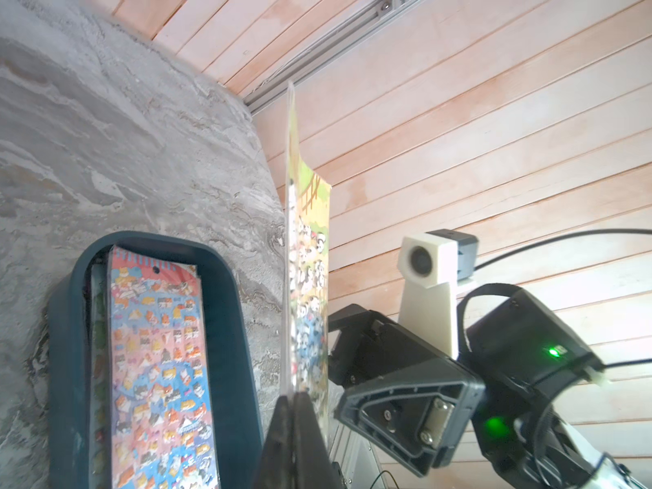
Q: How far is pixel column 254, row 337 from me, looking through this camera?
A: Close to 40.6cm.
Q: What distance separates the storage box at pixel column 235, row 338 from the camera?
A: Maybe 28.8cm.
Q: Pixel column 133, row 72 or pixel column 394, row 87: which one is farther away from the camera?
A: Pixel column 394, row 87 lies farther out.
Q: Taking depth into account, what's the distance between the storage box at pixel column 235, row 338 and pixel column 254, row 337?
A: About 12.4cm, straight-line.
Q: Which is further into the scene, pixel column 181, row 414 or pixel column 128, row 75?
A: Probably pixel column 128, row 75.
